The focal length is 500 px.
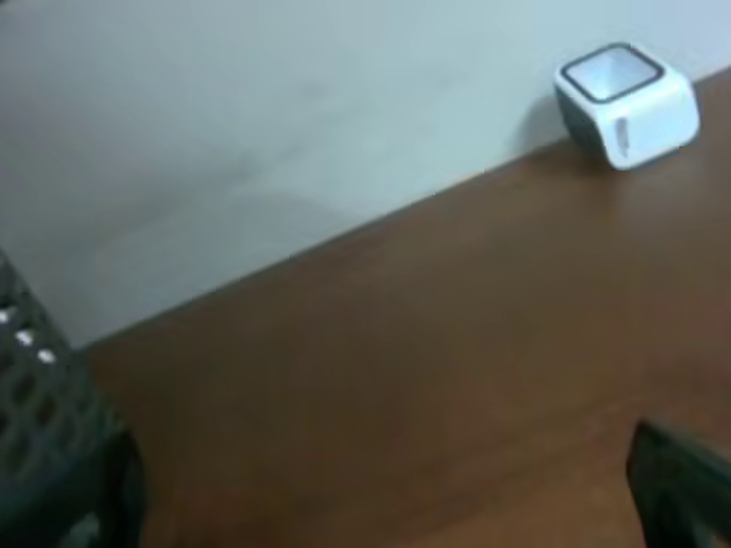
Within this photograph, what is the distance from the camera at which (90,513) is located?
8.2 cm

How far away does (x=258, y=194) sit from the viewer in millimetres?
628

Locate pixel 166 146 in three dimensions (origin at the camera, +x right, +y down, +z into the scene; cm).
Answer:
(-23.8, -15.3, 60.4)

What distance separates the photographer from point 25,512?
0.068 meters

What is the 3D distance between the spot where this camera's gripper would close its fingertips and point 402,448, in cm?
23.4

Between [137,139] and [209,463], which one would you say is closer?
[209,463]

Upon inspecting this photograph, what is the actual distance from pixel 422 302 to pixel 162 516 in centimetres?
26.1

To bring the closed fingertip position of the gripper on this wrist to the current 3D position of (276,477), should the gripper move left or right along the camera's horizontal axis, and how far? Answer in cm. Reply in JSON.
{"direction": "left", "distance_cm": 6.5}

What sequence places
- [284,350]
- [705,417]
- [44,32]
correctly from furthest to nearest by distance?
[44,32]
[284,350]
[705,417]

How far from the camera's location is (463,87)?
561 mm

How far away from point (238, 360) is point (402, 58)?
0.371 meters

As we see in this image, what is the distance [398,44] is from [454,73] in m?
0.071

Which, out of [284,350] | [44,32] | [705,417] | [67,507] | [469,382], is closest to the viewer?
[67,507]

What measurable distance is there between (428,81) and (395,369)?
345mm

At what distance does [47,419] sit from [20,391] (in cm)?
3.0

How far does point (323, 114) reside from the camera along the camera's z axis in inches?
22.85

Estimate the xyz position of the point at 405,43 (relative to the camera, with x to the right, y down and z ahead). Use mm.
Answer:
(45, -254, 541)

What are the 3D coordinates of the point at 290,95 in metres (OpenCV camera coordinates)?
(-0.086, -0.205, 0.572)

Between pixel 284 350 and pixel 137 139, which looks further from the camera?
pixel 137 139

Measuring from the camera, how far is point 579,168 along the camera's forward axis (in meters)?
0.510

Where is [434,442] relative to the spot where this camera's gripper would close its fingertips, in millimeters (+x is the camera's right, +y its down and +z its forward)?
(40, 71, 213)

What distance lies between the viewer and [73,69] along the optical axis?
568mm

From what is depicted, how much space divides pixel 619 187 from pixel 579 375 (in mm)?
231

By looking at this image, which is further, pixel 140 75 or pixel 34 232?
pixel 34 232

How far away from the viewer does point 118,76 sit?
570 mm

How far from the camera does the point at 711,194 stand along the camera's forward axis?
38.2 cm

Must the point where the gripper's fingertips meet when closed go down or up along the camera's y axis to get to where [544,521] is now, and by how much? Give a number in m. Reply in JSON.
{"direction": "down", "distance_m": 0.088}
